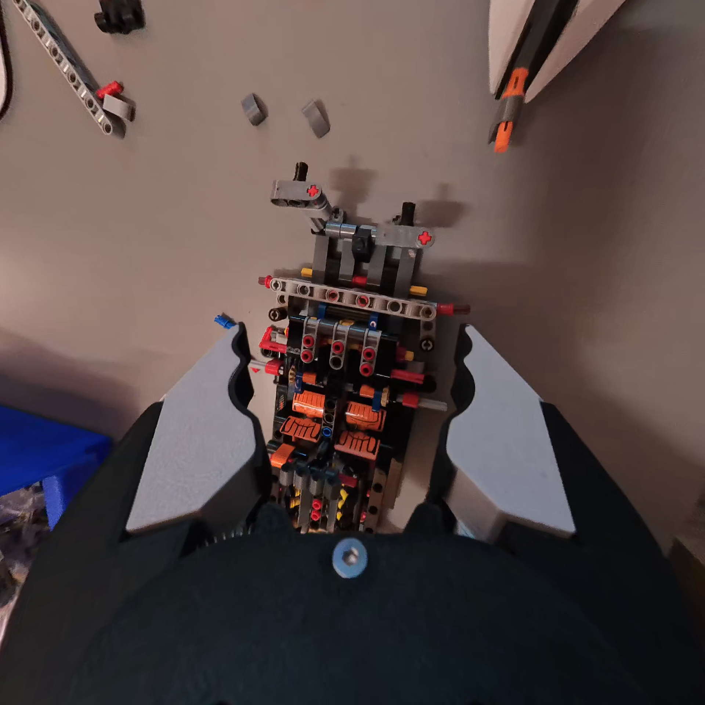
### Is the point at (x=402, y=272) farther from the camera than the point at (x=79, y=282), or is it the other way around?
the point at (x=79, y=282)

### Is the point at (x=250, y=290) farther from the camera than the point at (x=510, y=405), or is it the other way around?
the point at (x=250, y=290)

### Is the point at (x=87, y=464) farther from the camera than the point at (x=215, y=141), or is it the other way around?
the point at (x=87, y=464)

